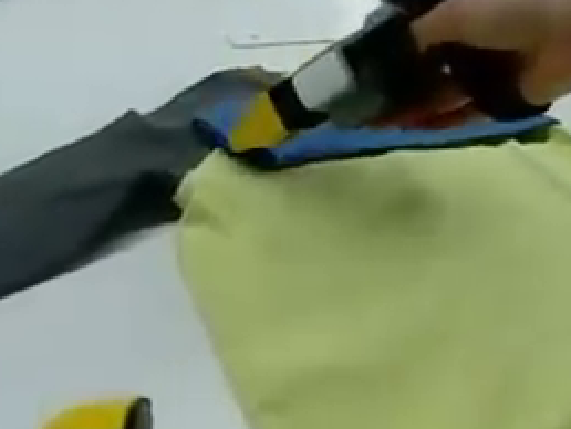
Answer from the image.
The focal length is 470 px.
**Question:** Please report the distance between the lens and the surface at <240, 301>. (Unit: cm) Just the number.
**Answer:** 21.8

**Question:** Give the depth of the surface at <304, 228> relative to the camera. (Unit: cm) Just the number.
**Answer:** 26.0

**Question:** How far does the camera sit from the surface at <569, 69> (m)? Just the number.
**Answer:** 0.194

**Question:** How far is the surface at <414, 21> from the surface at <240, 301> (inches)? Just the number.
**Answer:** 6.5

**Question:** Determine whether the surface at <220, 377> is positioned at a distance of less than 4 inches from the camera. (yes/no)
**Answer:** no

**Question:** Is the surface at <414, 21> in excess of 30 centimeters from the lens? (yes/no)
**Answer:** no

